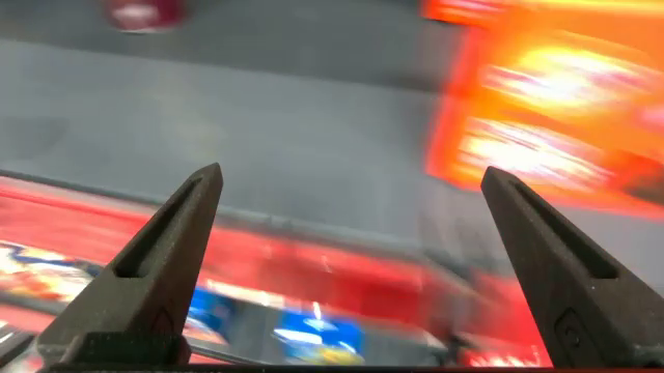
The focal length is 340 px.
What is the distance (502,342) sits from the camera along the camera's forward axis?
0.158m

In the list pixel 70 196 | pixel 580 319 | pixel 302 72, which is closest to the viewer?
pixel 580 319

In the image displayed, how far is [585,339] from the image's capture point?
0.072 meters

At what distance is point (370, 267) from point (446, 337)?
0.051 m

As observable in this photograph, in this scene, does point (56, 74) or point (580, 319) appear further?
point (56, 74)

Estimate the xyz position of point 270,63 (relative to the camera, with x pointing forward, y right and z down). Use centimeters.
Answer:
(24.4, -4.3, -8.8)

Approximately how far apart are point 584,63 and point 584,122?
0.090ft

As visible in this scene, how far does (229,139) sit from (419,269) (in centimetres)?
12.9

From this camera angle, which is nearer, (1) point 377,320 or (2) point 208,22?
(1) point 377,320

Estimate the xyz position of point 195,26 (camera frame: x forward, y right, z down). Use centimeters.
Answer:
(27.9, -11.1, -13.2)

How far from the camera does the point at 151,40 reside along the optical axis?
10.51 inches

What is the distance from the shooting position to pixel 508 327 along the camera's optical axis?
15.6 centimetres

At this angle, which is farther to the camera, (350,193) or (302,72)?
(302,72)

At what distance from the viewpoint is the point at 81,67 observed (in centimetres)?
24.8

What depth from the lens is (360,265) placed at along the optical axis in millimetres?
162

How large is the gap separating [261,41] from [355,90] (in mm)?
92

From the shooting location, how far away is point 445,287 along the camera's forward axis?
6.18 inches

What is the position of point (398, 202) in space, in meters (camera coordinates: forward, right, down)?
(0.173, 0.035, 0.009)

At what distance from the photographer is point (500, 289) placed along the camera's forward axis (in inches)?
5.93

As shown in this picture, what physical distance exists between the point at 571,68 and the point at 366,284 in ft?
0.402

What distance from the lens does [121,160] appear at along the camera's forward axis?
19.6 centimetres

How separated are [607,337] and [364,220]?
0.109 metres

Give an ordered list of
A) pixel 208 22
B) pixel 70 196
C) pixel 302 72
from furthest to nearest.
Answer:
pixel 208 22
pixel 302 72
pixel 70 196
